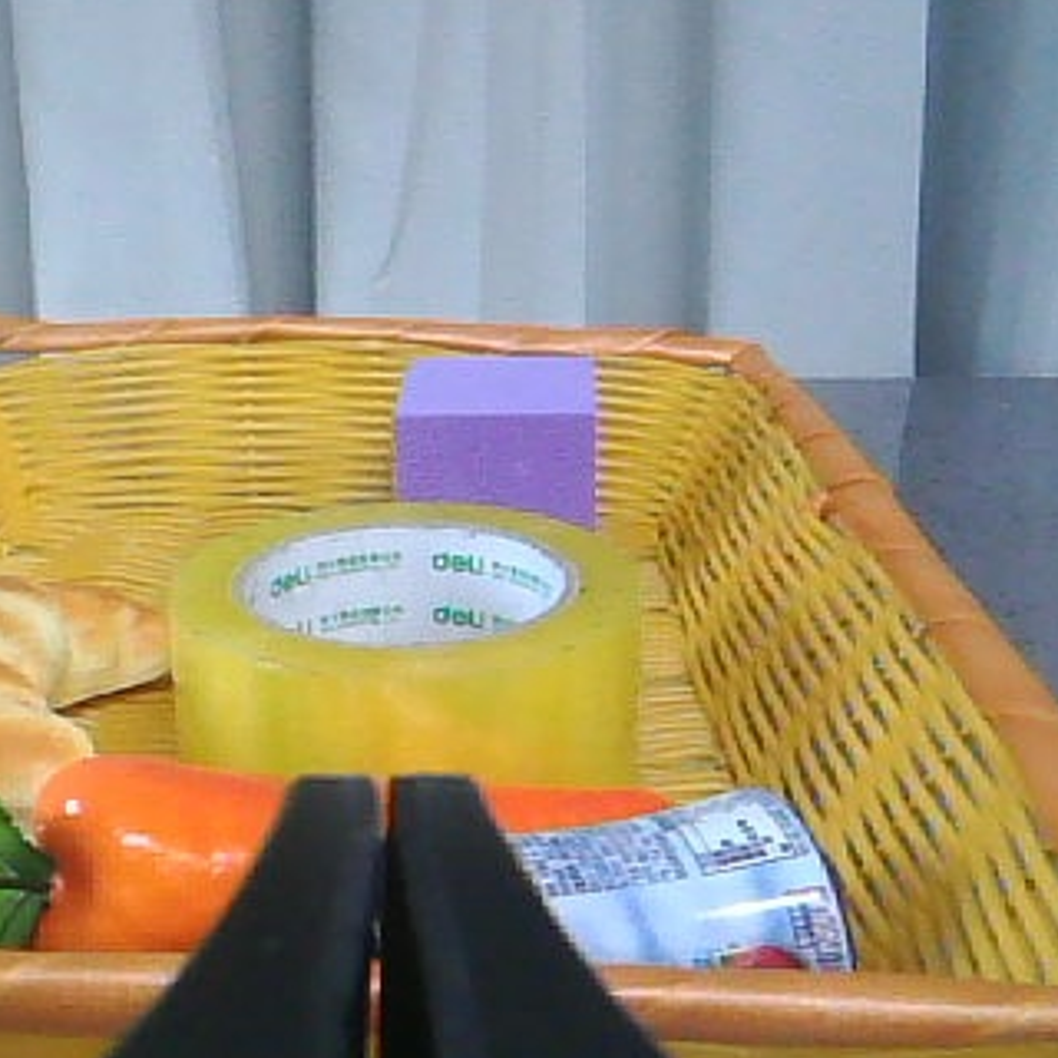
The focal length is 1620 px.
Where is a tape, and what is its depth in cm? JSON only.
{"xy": [378, 593], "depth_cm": 42.1}
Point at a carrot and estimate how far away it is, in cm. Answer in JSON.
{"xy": [150, 841], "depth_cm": 27.2}
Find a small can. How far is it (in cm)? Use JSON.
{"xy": [725, 881], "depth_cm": 26.4}
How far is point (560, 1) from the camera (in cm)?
65.6
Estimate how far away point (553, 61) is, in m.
0.66
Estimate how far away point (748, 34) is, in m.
0.66
